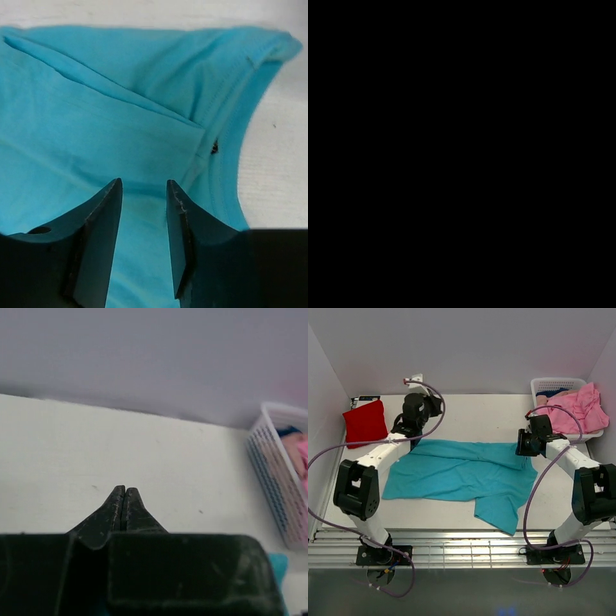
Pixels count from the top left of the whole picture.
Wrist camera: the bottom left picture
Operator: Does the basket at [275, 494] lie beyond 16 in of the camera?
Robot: yep
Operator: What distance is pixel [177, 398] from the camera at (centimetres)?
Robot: 52.0 cm
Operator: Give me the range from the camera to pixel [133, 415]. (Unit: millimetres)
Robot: 518 mm
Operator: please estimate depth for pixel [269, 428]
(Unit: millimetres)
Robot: 557 mm
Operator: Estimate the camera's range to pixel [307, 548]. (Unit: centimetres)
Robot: 49.1 cm
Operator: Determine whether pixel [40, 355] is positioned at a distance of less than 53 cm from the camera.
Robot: yep
